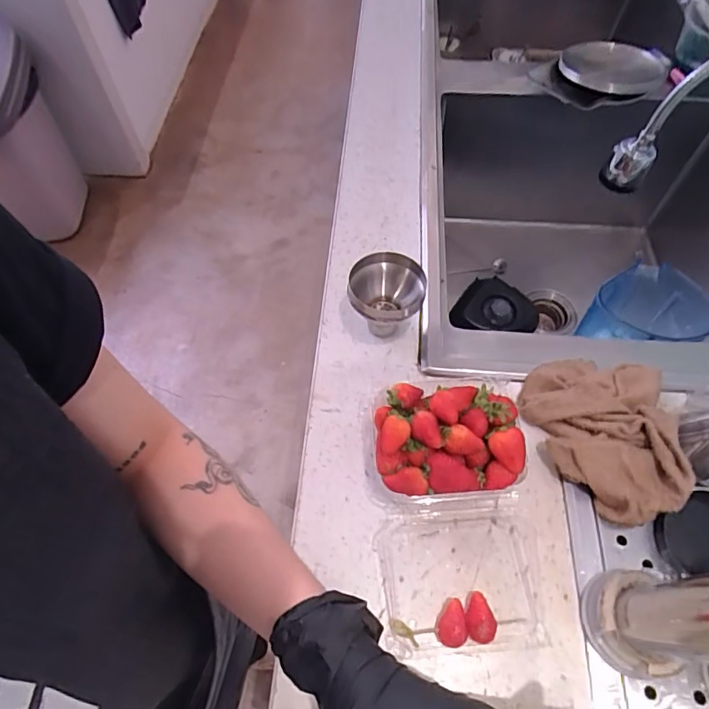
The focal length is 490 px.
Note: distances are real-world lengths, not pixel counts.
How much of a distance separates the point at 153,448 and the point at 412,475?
8.71 inches

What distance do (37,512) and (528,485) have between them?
1.364ft

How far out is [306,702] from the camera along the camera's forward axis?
0.404 meters

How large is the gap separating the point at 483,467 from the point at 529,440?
81mm

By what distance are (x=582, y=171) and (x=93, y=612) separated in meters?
1.155

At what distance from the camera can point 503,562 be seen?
454 mm

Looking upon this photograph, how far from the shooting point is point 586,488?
47.9 centimetres

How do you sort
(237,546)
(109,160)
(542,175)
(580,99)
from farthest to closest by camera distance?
(109,160) > (542,175) > (580,99) > (237,546)

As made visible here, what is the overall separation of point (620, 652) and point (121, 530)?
398mm

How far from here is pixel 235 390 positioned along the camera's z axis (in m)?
1.388

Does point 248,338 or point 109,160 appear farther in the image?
point 109,160

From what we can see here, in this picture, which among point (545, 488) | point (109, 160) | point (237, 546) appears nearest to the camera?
point (237, 546)

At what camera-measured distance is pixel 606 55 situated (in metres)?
0.840

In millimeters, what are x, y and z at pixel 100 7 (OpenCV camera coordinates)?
(-765, -1043, 1461)

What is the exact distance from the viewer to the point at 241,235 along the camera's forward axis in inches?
65.56

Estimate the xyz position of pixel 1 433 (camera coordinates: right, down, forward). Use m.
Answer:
(-0.142, 0.032, 0.196)

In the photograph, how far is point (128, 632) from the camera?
27.1 cm

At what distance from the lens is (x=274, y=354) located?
1489mm

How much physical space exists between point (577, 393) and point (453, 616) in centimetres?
25.2

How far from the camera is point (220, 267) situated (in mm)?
1615

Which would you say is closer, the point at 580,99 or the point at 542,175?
the point at 580,99

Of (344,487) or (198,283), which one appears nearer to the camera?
(344,487)

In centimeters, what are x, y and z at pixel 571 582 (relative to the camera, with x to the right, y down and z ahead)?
(19.8, 20.9, 44.3)
